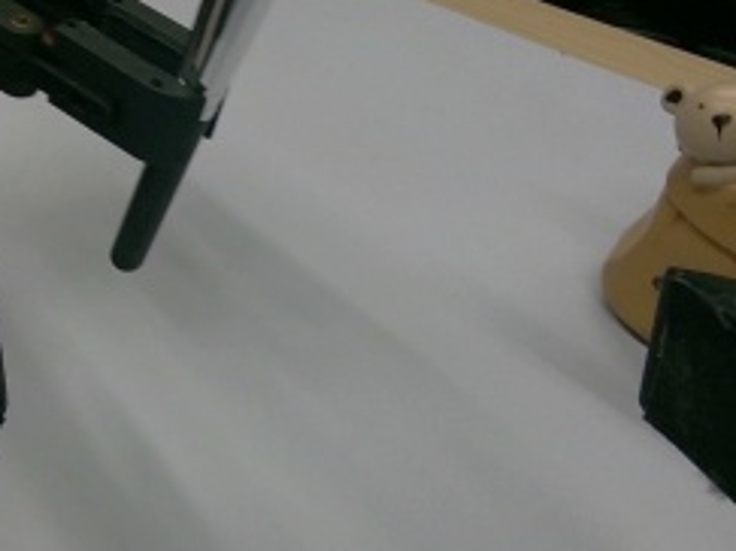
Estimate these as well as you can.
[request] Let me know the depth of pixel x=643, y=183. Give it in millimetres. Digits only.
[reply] 345
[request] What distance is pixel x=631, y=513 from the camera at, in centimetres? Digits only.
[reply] 22
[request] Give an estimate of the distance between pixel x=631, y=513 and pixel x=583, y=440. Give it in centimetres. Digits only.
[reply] 3
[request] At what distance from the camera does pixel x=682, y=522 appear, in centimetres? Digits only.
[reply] 22
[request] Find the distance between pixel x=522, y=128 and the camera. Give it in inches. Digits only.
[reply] 15
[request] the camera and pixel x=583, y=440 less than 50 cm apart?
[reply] yes
